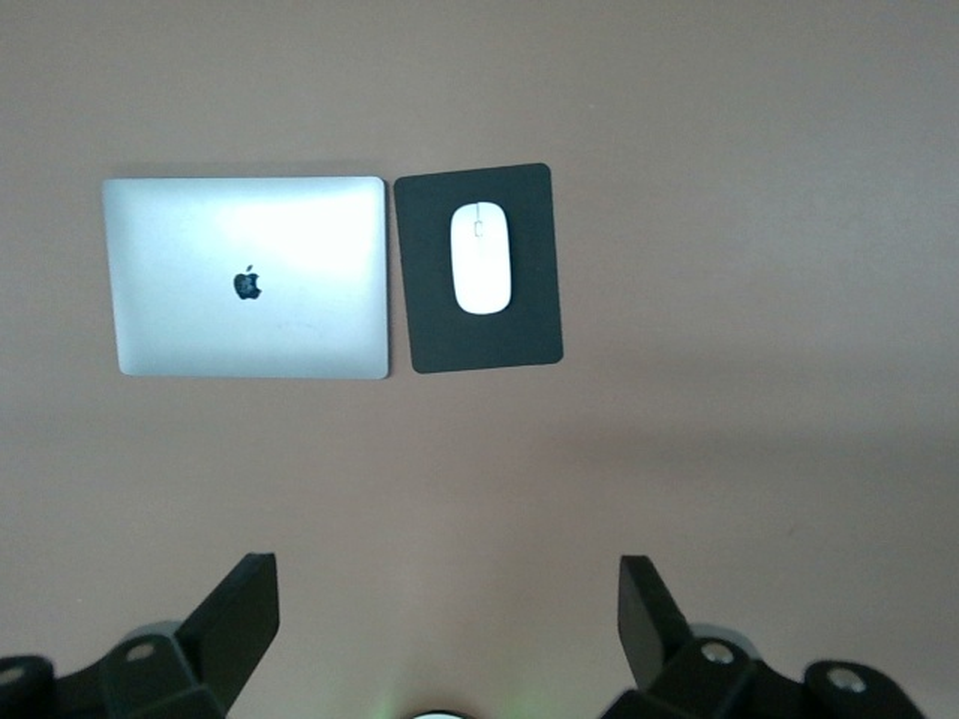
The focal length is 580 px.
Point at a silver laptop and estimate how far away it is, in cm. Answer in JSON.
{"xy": [244, 276], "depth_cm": 62.2}
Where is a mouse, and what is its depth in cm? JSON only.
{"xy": [477, 225], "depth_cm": 59.5}
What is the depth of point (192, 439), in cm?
66.0
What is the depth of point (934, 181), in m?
0.58
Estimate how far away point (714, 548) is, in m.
0.65
